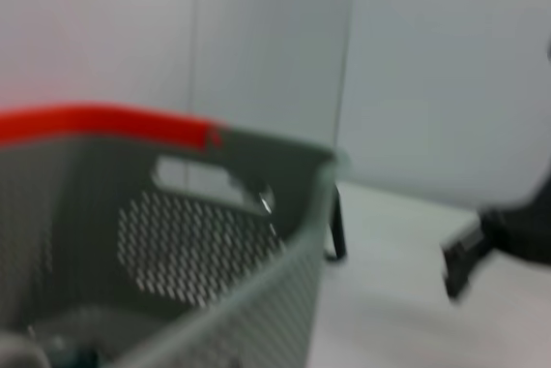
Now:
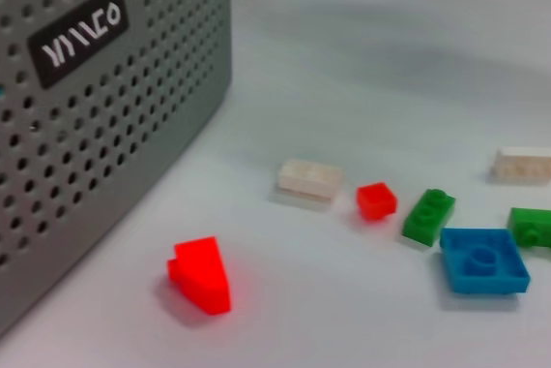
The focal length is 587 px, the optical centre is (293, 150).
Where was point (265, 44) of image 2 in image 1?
[334, 352]
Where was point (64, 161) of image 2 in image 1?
out of view
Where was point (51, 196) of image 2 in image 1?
out of view
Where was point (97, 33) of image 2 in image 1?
out of view
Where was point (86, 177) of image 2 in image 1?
out of view
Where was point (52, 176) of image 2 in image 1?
out of view
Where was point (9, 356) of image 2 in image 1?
out of view
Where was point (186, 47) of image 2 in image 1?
out of view
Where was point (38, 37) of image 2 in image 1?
out of view
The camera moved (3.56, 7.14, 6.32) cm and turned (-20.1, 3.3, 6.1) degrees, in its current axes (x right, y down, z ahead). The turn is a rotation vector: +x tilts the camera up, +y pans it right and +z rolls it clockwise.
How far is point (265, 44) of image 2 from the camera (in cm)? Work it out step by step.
In image 1: (334, 352)
Lens distortion: small
Corrected for the turn = (334, 352) rotated by (20.1, -3.3, -6.1) degrees = (308, 135)
Parallax in y = 135 − 44 = 91 px
Pixels from centre = 135 − 150 = -15 px
Depth = (focal length × move down − pixels from centre × move ahead) ÷ parallax = (587 × 7.14 − (-15) × 6.32) ÷ 91 = (4191.18 − (-94.8)) ÷ 91 = 4285.98 ÷ 91 = 47.1 cm
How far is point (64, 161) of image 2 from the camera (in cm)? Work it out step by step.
In image 1: out of view, so can't triangulate
Estimated depth ≈ 23.9 cm
